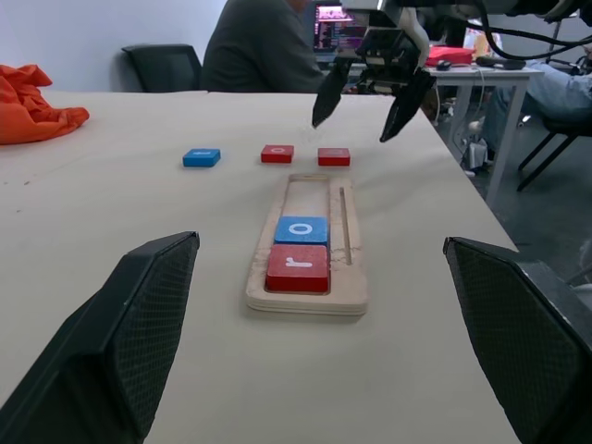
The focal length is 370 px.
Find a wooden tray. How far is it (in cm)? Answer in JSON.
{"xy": [346, 300], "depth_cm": 18.2}
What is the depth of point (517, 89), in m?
1.287
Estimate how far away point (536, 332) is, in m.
0.065
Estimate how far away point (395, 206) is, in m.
0.294
